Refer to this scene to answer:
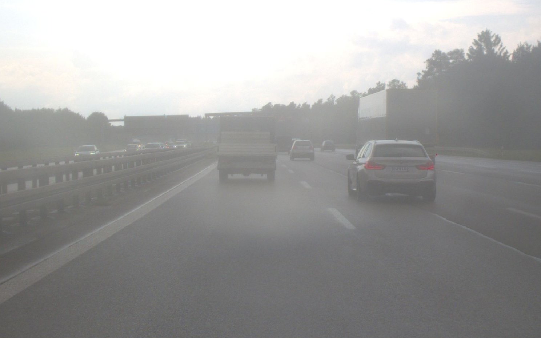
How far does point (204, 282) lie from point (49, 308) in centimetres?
222

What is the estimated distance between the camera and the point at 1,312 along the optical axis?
1095 cm

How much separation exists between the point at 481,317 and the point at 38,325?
3.76 meters

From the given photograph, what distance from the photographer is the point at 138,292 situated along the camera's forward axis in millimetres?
12262

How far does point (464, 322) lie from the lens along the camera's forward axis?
1047 cm

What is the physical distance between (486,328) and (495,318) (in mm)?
689

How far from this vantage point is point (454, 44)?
198 feet

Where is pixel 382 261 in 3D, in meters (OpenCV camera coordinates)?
(1.38, 1.14, 15.38)

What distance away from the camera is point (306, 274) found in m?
14.2

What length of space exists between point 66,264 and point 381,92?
153 ft

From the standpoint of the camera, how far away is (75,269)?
14.5 metres

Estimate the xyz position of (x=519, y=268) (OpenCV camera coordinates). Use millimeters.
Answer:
(2938, 1160, 14700)

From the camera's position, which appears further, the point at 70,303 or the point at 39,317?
the point at 70,303

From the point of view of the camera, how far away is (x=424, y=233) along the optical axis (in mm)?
27477

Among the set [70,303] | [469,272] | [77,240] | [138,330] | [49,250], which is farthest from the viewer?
[77,240]

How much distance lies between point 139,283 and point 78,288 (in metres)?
0.66

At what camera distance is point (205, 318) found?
10630mm

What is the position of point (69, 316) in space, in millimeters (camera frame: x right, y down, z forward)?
(-1726, 1252, 10702)

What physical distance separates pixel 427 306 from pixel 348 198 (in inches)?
642

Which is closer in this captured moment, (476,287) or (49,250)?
(476,287)

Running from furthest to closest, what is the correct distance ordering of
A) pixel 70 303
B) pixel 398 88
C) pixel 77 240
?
pixel 398 88, pixel 77 240, pixel 70 303

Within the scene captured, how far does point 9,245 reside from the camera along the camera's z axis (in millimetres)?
17432

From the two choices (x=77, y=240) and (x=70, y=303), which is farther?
(x=77, y=240)
